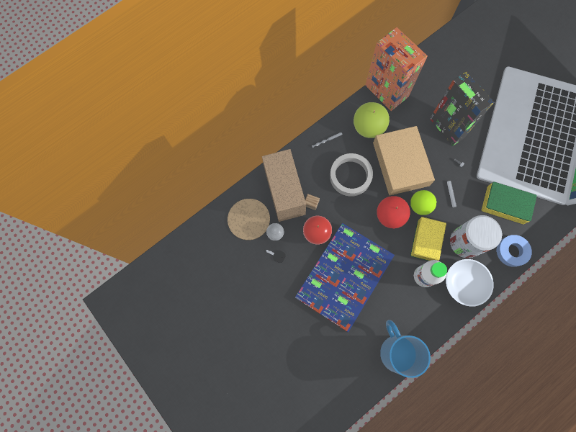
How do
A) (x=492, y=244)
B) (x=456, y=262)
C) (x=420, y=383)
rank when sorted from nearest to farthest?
(x=492, y=244) → (x=456, y=262) → (x=420, y=383)

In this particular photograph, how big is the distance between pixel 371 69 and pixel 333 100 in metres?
0.75

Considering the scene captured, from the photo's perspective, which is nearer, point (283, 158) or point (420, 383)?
point (283, 158)

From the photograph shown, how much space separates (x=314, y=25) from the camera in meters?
1.26

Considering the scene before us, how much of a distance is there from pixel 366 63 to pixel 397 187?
0.87 meters

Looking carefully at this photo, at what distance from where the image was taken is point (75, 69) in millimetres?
824

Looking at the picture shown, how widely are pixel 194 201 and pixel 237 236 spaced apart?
2.245ft

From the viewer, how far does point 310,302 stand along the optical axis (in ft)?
3.31

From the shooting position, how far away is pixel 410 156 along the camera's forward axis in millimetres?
1052

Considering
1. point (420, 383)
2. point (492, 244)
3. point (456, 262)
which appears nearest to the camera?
point (492, 244)

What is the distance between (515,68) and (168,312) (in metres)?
1.02

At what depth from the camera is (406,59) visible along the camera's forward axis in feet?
3.18

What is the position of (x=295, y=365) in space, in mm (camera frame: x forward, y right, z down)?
(989, 16, 323)

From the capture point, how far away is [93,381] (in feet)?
5.80

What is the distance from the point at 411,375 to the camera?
89.0cm

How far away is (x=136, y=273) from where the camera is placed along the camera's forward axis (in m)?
1.05

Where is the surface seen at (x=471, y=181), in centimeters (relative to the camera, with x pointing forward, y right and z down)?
(108.2, 43.3, -8.3)

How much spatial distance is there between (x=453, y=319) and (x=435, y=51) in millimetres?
668

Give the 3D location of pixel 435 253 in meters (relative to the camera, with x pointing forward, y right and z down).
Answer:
(1.006, 0.325, 0.083)

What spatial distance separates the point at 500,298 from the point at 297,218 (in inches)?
45.31

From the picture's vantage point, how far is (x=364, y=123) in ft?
3.45

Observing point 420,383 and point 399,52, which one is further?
point 420,383

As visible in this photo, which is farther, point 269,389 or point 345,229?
point 345,229
